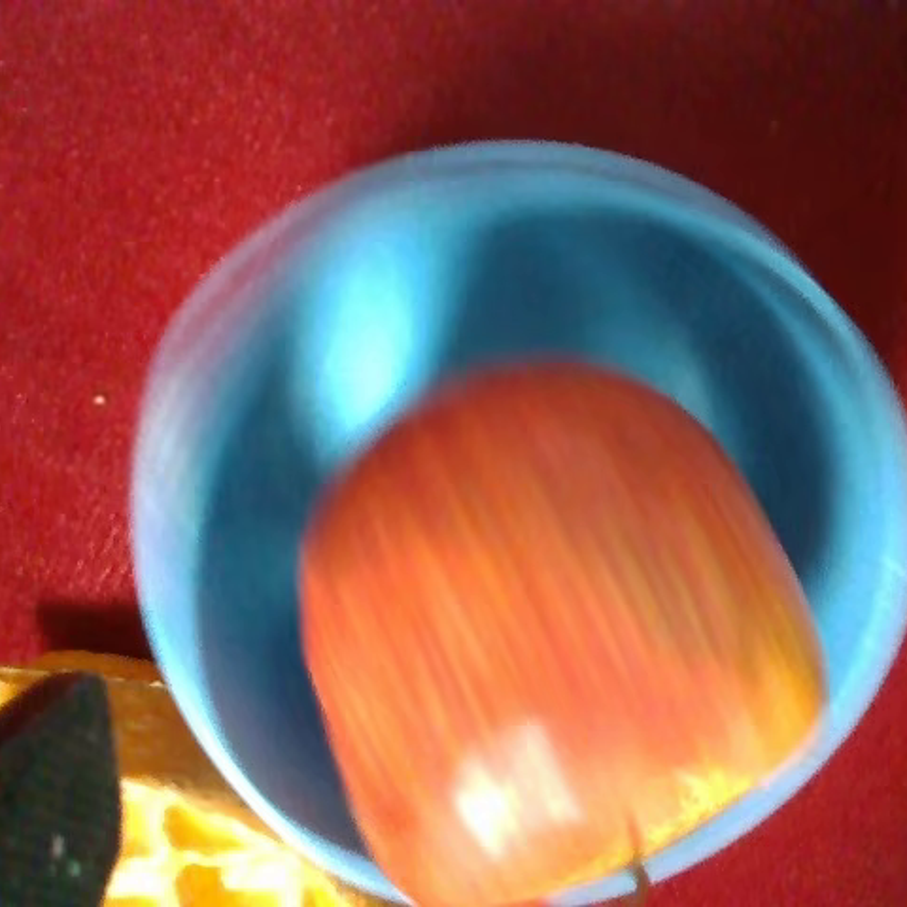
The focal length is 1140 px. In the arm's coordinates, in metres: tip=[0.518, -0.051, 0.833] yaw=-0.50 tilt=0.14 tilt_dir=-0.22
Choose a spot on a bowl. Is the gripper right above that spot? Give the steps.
Bowl: at (781, 376)
Where the gripper would land: (478, 424)
Gap right in the image ≈ 0.047 m
Gap up in the image ≈ 0.018 m
Image right, in the arm's axes = (cos(yaw), sin(yaw)) = (cos(-0.50), sin(-0.50)) = (0.878, -0.479)
Image up, in the arm's axes = (-sin(yaw), cos(yaw)) = (0.479, 0.878)
Move = gap right · image right + gap up · image up = 0.047 · (0.878, -0.479) + 0.018 · (0.479, 0.878) = (0.050, -0.007) m
Goal = tip + move = (0.518, -0.051) + (0.050, -0.007) = (0.568, -0.058) m
Distance to move = √(0.050² + (-0.007)²) = 0.050 m
Lined up (within 0.02 m)? 0.050 ≥ 0.02, so no
